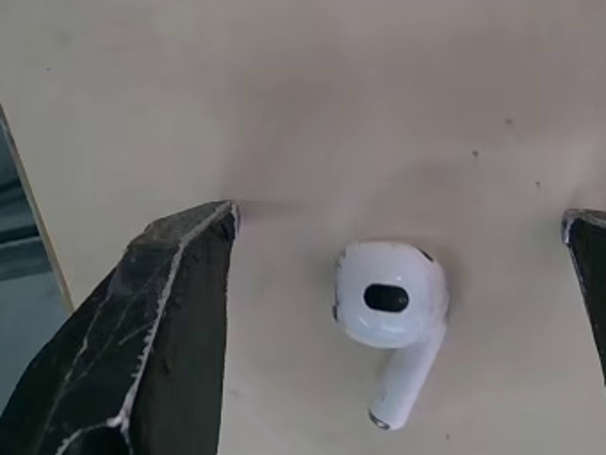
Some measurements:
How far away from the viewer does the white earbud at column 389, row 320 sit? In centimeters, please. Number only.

10.4

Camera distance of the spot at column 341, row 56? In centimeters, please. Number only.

9.6

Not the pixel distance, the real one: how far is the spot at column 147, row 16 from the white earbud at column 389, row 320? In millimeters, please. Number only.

55

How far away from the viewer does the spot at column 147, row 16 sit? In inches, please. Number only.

3.8

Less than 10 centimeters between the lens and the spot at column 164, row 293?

yes

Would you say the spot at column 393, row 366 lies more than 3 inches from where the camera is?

yes

